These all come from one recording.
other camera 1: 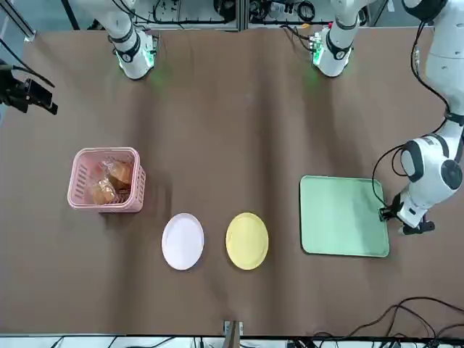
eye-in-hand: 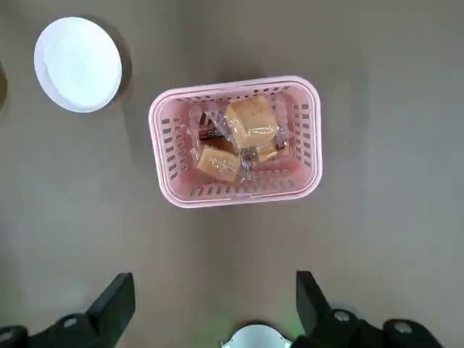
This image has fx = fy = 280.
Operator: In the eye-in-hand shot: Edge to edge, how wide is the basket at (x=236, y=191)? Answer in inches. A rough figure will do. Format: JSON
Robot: {"estimate_in": 8}
